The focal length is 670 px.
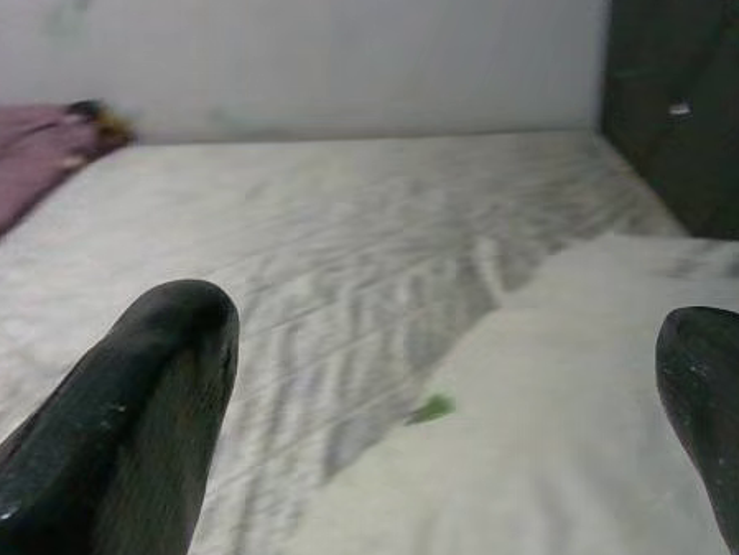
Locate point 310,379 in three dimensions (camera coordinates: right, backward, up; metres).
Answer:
(-0.065, -0.747, -0.114)

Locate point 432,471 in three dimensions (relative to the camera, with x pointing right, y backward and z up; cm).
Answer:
(4.1, -43.8, -12.9)

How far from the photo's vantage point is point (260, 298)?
902mm

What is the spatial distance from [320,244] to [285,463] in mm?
456

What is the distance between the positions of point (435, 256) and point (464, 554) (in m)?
0.624

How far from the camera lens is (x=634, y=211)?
1056 mm

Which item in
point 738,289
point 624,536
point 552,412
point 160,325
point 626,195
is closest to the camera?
point 160,325

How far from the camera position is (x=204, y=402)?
91 mm

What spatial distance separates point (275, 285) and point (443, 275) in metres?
0.233

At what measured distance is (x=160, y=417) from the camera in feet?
0.243

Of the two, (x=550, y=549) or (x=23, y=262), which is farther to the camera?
(x=23, y=262)

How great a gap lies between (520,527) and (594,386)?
0.122 meters

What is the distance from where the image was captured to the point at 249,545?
55.8 cm

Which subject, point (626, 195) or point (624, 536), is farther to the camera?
point (626, 195)

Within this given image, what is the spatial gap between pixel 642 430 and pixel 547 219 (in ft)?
2.237

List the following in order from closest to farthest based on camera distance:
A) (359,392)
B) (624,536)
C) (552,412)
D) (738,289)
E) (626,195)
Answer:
(624,536), (552,412), (738,289), (359,392), (626,195)

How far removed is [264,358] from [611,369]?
1.443 ft

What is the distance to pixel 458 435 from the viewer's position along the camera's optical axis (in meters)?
0.455

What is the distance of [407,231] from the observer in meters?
1.051

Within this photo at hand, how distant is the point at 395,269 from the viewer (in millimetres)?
953

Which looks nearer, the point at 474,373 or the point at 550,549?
the point at 550,549

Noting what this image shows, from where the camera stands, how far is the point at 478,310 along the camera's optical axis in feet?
2.785

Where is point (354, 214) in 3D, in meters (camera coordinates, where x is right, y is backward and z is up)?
(-0.024, -1.119, 0.104)
